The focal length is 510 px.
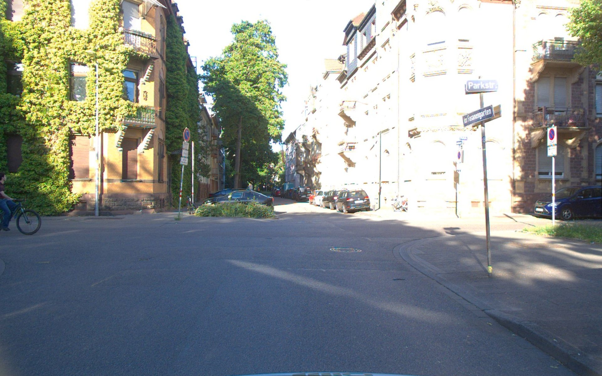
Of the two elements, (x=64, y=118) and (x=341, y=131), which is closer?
(x=64, y=118)

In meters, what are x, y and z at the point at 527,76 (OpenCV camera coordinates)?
(12.43, -5.81, 28.37)

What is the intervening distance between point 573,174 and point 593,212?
416 cm

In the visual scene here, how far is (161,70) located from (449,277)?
2406cm

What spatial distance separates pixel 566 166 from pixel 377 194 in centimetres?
1286

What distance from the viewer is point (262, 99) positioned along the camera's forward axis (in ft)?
162

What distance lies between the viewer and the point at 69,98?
80.6ft

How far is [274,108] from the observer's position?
47.7 m

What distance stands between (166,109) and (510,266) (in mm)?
25839

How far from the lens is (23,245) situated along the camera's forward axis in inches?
516

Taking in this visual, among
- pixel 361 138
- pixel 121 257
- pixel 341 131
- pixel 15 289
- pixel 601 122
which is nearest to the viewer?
pixel 15 289

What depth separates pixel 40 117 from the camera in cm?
2388

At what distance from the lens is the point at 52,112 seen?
79.1 feet

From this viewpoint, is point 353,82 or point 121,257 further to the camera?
point 353,82

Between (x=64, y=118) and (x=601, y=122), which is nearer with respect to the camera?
(x=64, y=118)

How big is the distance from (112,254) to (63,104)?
15910 mm

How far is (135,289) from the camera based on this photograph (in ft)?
24.3

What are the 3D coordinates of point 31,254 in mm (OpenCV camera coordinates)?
(-6182, 1490, 11388)

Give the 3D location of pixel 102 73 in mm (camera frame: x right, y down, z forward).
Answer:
(-9842, -5148, 24545)

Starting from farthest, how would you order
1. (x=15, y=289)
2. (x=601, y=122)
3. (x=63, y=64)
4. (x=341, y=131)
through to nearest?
1. (x=341, y=131)
2. (x=601, y=122)
3. (x=63, y=64)
4. (x=15, y=289)

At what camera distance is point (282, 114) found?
165 ft

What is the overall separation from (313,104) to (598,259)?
67.6 metres

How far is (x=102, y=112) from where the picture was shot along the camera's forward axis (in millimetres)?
24499
